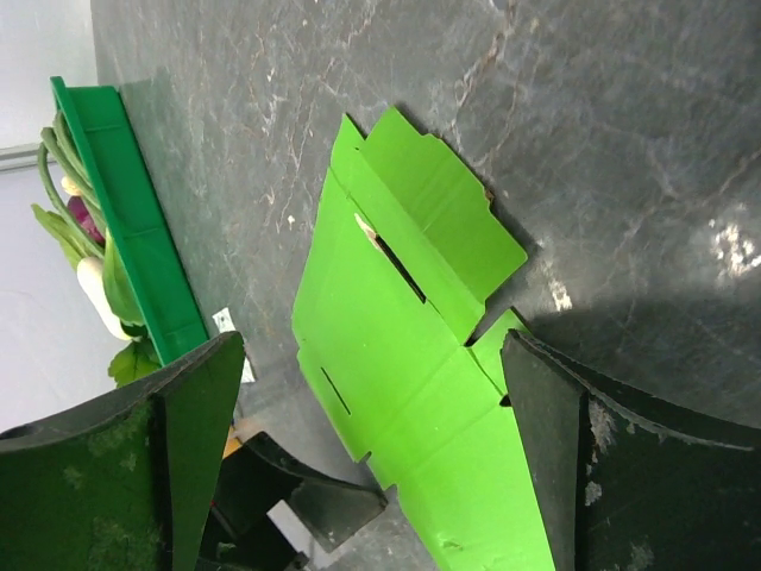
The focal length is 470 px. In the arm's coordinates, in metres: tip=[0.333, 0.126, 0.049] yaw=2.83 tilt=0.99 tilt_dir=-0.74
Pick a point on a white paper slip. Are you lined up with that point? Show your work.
White paper slip: at (222, 320)
Spot straight below the gripper: (448, 308)
Error right in the image ≈ -0.317 m
Error up in the image ≈ -0.180 m
Image right, in the arm's axes = (cos(yaw), sin(yaw)) = (cos(2.83), sin(2.83)) = (-0.952, 0.307)
Image up, in the arm's axes = (-sin(yaw), cos(yaw)) = (-0.307, -0.952)
Move = error right × image right + error up × image up = -0.317 × (-0.952, 0.307) + (-0.180) × (-0.307, -0.952) = (0.357, 0.074) m
New position = tip + move = (0.333, 0.126) + (0.357, 0.074) = (0.690, 0.200) m
Length of the move = √(0.357² + 0.074²) = 0.365 m
Lined up (within 0.02 m)? 0.365 ≥ 0.02, so no
